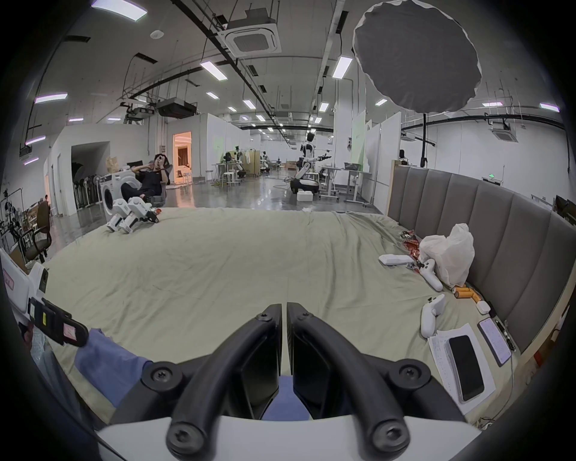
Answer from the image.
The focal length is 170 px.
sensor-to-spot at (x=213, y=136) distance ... 18.9ft.
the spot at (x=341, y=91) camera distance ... 14.7ft.
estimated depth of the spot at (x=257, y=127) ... 20.3ft.
